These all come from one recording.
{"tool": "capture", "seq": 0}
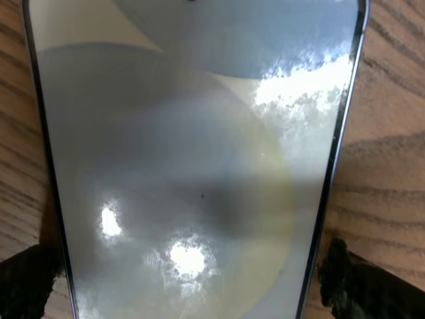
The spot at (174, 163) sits 8 cm from the camera.
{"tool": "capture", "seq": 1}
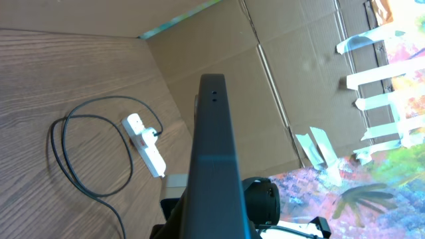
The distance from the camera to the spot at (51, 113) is 44 cm.
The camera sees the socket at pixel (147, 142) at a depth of 62 cm.
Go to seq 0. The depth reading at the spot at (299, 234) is 9 cm.
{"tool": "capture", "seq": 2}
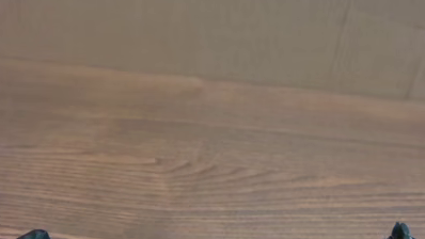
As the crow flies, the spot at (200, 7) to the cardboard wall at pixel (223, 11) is 4 cm.
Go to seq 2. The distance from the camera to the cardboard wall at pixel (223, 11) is 57 cm.
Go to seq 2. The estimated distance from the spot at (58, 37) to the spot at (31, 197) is 37 cm.
